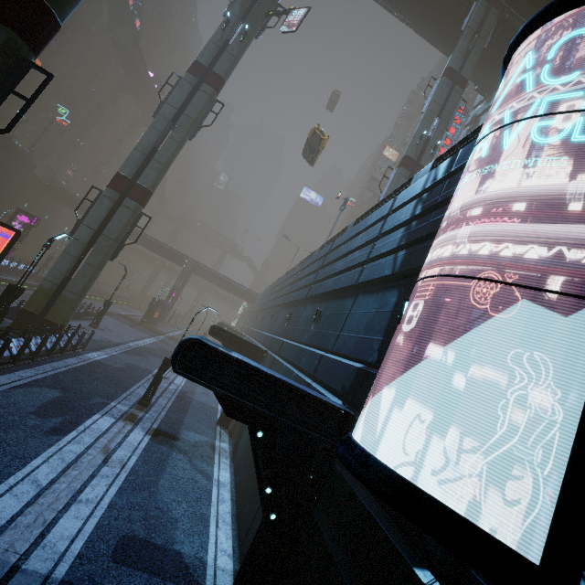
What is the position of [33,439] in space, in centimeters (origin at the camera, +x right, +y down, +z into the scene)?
(-741, 419, 836)

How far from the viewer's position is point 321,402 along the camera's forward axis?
568 centimetres

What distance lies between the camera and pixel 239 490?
10.5m

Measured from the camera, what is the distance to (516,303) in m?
3.98

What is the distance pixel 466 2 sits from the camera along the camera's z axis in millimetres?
27125

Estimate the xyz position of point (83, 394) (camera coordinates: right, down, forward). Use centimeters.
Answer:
(-883, 431, 1237)

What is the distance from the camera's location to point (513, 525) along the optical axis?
8.83ft

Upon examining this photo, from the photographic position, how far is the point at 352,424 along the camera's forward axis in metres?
5.71

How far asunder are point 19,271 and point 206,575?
38.0m

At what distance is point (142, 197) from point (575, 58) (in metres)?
18.5

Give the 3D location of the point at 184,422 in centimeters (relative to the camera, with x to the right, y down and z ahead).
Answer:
(-542, 652, 1465)

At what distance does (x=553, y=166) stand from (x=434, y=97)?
2400cm

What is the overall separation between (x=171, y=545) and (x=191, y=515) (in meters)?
1.40

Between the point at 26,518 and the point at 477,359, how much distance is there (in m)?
9.10

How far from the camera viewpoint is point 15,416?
8.94m

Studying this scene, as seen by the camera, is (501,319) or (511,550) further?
(501,319)

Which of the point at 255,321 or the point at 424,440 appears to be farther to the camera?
the point at 255,321

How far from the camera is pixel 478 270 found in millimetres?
4980

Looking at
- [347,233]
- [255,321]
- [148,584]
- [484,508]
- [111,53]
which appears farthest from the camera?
[111,53]

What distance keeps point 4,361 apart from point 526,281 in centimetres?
1645

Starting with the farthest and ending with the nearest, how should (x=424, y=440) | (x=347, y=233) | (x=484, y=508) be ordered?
(x=347, y=233)
(x=424, y=440)
(x=484, y=508)

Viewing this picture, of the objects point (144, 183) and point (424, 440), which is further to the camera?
point (144, 183)

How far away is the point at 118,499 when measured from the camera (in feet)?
25.5
